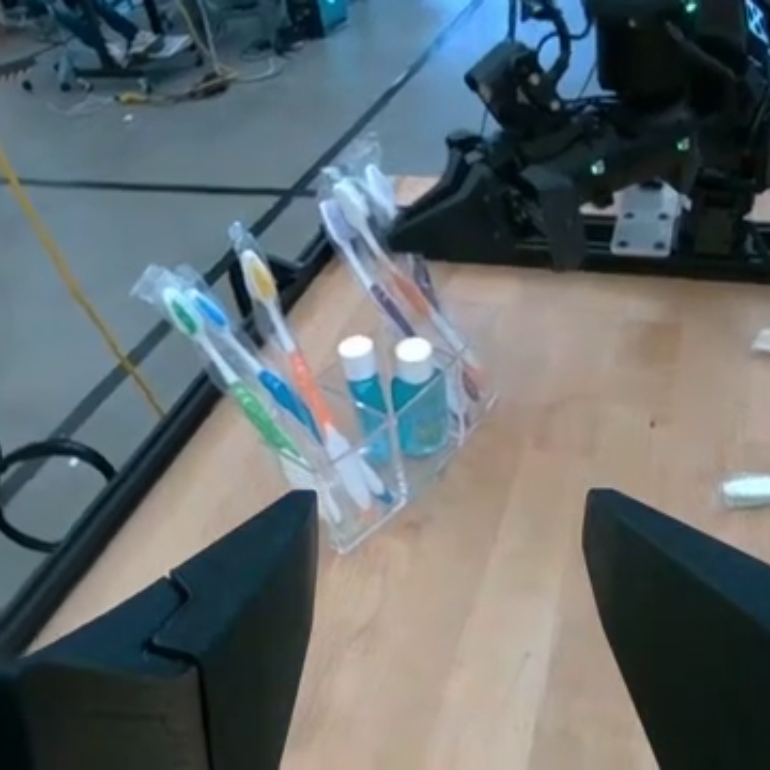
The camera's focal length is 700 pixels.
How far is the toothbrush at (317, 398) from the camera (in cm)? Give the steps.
True span ≈ 17.5 cm
Edges: (239, 253), (371, 497)
Apparent span = √((371 - 239)² + (497 - 253)²) = 277 px
Depth = focal length × true span / apparent span = 700 × 17.5 / 277 = 44.2 cm
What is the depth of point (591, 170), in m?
0.418
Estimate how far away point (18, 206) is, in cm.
323.6
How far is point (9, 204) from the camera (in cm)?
327.2
